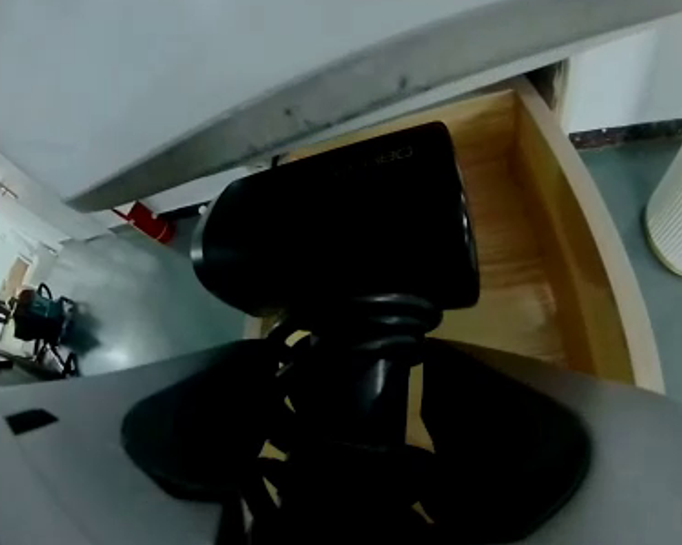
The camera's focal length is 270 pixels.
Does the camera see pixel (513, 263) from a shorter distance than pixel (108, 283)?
yes
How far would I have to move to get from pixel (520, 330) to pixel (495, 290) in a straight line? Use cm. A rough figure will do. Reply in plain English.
I get 4 centimetres.
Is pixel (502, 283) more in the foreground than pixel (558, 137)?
no
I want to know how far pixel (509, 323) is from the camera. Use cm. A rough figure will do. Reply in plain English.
The depth is 19 centimetres.
